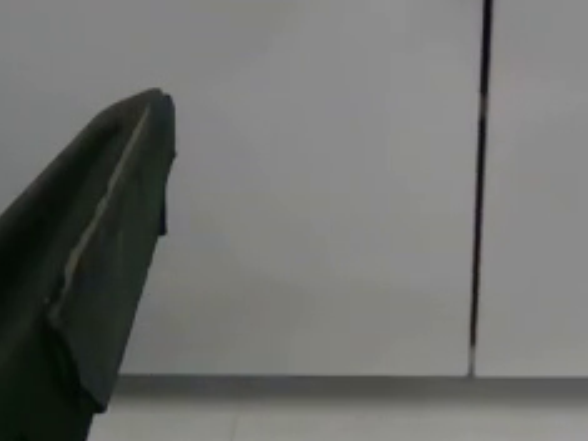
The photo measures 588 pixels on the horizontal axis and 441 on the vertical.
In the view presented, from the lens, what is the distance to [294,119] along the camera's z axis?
416mm

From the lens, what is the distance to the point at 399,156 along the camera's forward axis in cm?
42.4

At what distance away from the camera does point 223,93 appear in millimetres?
411

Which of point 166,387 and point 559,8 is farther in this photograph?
point 166,387

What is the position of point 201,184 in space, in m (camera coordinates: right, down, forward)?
(-0.049, -0.021, 0.471)

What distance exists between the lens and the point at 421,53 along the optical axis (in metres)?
0.367

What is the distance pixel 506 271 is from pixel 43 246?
42.6 centimetres

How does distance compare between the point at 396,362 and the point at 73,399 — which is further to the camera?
the point at 396,362

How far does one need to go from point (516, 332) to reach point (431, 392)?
0.552ft

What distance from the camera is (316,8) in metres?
0.358

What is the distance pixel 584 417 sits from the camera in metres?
0.663

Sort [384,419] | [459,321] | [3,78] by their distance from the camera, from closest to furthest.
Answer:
[3,78]
[459,321]
[384,419]

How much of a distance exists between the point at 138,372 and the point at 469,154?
1.239 feet

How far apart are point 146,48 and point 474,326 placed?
29.9cm

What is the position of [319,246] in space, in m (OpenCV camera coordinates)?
(0.017, 0.015, 0.500)

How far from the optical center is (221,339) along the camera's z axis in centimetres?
61.5

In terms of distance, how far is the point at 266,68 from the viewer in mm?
392

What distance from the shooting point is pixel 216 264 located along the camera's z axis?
53.3 centimetres

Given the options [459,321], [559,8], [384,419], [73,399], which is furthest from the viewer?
[384,419]

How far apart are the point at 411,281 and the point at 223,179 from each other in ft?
0.453

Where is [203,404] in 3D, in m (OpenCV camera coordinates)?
(-0.072, 0.155, 0.738)

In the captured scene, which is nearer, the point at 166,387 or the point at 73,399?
the point at 73,399

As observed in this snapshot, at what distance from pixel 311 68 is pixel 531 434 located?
416mm
